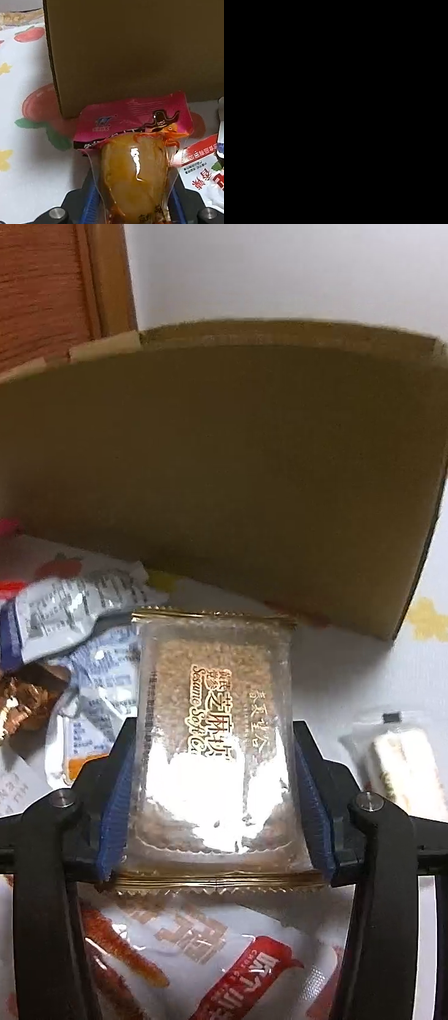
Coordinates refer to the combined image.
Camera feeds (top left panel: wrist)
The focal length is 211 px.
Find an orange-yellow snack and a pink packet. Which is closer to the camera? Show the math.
Orange-yellow snack: at (135, 175), depth ≈ 9.7 cm
Pink packet: at (133, 114), depth ≈ 14.1 cm
Depths: 9.7 < 14.1
Closer: orange-yellow snack
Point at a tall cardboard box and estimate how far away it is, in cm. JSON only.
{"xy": [181, 35], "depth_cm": 13.5}
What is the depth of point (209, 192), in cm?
13.6
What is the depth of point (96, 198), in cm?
9.6
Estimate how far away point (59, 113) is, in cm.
17.5
